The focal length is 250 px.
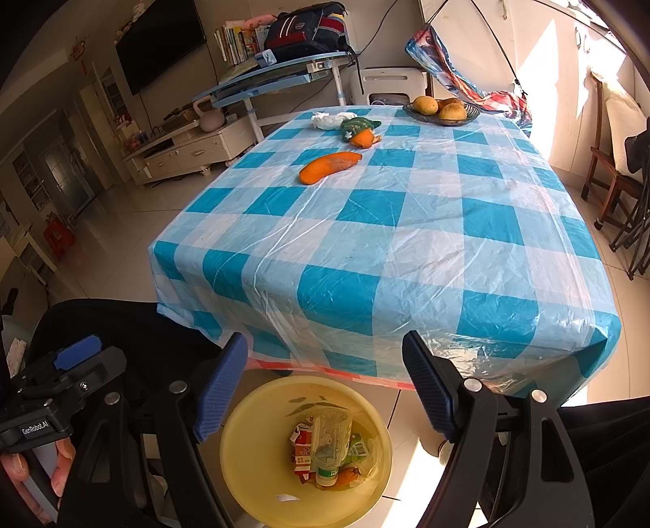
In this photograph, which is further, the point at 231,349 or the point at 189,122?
the point at 189,122

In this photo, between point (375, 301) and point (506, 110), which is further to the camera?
point (506, 110)

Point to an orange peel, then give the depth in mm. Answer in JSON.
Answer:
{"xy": [329, 167], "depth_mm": 268}

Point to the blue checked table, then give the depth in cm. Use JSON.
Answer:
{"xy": [406, 228], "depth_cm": 19.0}

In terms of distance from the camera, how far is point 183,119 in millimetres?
1269

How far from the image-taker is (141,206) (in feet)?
5.39

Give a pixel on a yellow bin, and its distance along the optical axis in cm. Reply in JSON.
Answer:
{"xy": [252, 443], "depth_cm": 30.3}

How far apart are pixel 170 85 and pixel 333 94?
1.50 metres

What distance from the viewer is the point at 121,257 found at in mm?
1196

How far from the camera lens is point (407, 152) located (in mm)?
284

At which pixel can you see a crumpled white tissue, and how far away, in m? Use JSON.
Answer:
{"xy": [327, 120], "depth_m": 0.364}

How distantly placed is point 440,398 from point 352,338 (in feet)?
0.40

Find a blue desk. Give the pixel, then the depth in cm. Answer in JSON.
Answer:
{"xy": [276, 81], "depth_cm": 81.8}

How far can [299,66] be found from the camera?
775mm

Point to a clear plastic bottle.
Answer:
[330,439]

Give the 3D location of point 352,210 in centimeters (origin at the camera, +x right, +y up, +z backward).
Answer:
(2.4, 5.6, -22.0)

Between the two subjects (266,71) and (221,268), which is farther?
(266,71)

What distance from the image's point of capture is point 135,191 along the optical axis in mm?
2051

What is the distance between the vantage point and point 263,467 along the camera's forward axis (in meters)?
0.31

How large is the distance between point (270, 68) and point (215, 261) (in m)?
0.95

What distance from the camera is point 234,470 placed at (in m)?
0.24

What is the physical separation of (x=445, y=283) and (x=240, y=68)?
55.69 inches

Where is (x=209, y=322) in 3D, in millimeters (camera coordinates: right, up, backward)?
(-160, -69, -315)
